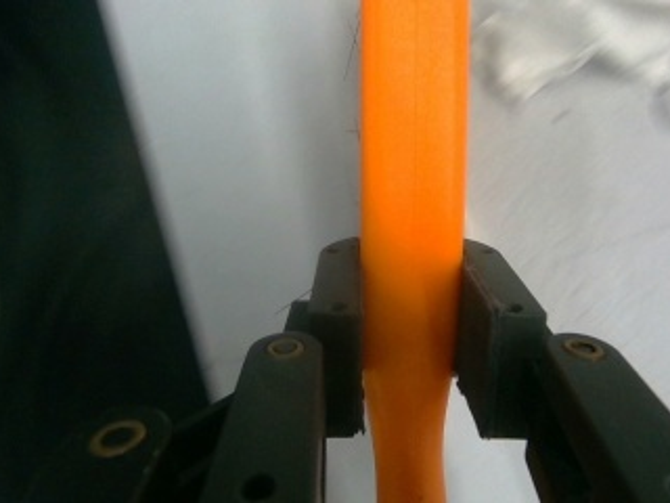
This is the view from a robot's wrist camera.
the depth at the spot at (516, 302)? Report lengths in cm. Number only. 7.6
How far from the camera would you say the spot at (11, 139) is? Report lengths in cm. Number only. 18.7
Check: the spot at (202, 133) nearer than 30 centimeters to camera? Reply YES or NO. YES
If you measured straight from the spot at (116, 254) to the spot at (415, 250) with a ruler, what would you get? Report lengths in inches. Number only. 5.4
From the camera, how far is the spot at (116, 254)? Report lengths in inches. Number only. 7.1
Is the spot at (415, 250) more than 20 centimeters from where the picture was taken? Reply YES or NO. NO
